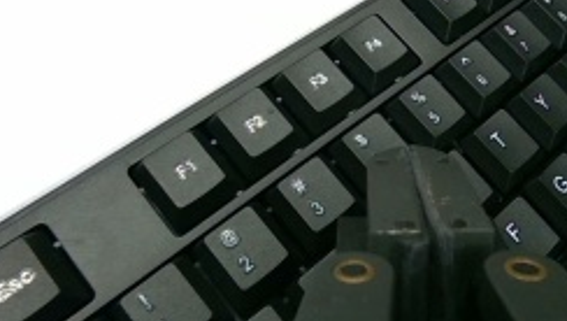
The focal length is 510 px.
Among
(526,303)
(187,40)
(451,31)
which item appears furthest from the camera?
(187,40)

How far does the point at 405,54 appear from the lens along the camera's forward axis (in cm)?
12.8

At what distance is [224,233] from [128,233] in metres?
0.020

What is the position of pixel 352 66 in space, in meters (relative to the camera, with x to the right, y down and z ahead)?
(0.018, -0.024, 0.129)

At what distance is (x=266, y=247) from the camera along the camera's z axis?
4.28 inches

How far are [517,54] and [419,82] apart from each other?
32mm

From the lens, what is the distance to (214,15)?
0.159m

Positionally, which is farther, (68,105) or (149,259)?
(68,105)

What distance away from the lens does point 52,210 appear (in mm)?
114

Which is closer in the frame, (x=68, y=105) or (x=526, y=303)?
(x=526, y=303)

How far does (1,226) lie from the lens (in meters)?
0.112

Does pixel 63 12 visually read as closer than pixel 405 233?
No

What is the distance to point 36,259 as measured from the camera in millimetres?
107

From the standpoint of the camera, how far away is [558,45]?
135 millimetres

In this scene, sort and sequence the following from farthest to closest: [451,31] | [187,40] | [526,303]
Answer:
[187,40]
[451,31]
[526,303]

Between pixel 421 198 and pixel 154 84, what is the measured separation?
92 millimetres

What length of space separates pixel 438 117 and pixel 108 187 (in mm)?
77

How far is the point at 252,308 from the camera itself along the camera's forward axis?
0.353 ft

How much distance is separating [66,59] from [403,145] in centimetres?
9.6

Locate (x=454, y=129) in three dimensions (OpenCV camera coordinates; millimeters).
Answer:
(43, -8, 122)

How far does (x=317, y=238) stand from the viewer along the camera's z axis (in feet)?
0.361

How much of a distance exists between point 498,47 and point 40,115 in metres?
0.124

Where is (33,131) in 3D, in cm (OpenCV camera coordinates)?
(-6.3, -0.8, 14.1)
